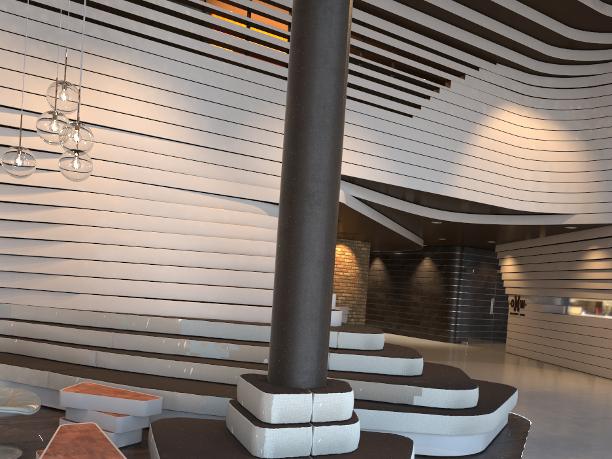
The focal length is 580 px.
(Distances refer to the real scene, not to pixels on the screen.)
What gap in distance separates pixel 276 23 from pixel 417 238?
20.0 ft

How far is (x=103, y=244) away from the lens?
6369 mm

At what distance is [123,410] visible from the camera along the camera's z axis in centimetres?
428

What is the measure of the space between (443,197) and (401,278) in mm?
8473

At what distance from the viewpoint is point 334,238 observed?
3585 mm

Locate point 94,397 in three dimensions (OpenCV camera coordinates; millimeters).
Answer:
(-1641, 1295, 4343)

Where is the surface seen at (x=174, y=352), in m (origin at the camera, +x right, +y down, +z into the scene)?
(-1.29, 1.20, 5.53)

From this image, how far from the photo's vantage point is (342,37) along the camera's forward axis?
3649mm

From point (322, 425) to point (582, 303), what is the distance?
10.3 m

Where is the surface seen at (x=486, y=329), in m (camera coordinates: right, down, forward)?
(4.79, 2.64, 15.15)

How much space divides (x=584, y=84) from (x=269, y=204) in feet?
20.8

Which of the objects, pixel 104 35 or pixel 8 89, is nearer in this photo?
pixel 8 89

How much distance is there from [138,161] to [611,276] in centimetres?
834

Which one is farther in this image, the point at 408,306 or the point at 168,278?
the point at 408,306

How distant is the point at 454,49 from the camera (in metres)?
9.41

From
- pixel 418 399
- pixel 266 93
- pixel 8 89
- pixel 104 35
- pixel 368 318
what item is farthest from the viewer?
pixel 368 318

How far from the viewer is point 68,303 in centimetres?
609

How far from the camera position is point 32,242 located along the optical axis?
615cm

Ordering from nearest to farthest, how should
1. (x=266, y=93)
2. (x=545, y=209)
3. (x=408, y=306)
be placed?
(x=266, y=93) < (x=545, y=209) < (x=408, y=306)

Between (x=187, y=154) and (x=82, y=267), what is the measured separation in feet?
5.85

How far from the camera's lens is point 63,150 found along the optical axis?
612cm

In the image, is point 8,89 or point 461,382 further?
point 8,89

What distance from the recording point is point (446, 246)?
16.4 metres
